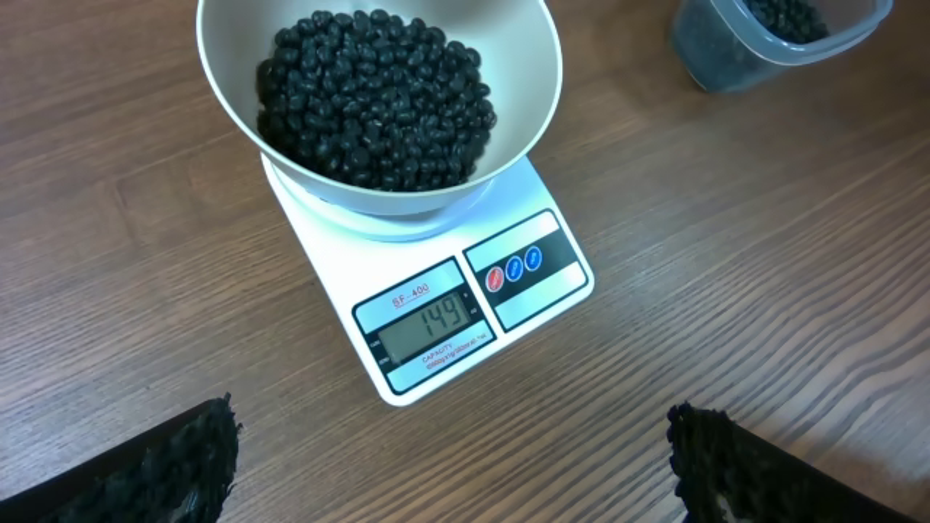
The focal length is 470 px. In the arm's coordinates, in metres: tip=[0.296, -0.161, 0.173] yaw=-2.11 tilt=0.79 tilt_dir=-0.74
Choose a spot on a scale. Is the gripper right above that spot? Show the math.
Scale: pixel (451, 278)
Spot straight below the gripper: (402, 418)
Error right in the picture ≈ 0.023 m
Error up in the picture ≈ 0.078 m
Picture right, in the arm's axes = (cos(yaw), sin(yaw)) = (cos(-2.11), sin(-2.11)) = (-0.513, -0.858)
Picture up, in the arm's axes = (-sin(yaw), cos(yaw)) = (0.858, -0.513)
Move = error right × picture right + error up × picture up = 0.023 × (-0.513, -0.858) + 0.078 × (0.858, -0.513) = (0.055, -0.060) m
Goal = tip + move = (0.296, -0.161) + (0.055, -0.060) = (0.351, -0.221) m
Distance to move = √(0.055² + (-0.060)²) = 0.081 m
Lined up (within 0.02 m)? 0.081 ≥ 0.02, so no
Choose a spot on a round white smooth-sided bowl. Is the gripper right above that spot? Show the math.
Round white smooth-sided bowl: pixel (504, 28)
Spot straight below the gripper: (402, 418)
Error right in the picture ≈ 0.044 m
Error up in the picture ≈ 0.213 m
Picture right, in the arm's axes = (cos(yaw), sin(yaw)) = (cos(-2.11), sin(-2.11)) = (-0.513, -0.858)
Picture up, in the arm's axes = (-sin(yaw), cos(yaw)) = (0.858, -0.513)
Move = error right × picture right + error up × picture up = 0.044 × (-0.513, -0.858) + 0.213 × (0.858, -0.513) = (0.160, -0.147) m
Goal = tip + move = (0.296, -0.161) + (0.160, -0.147) = (0.456, -0.308) m
Distance to move = √(0.160² + (-0.147)²) = 0.217 m
Lined up (within 0.02 m)? 0.217 ≥ 0.02, so no
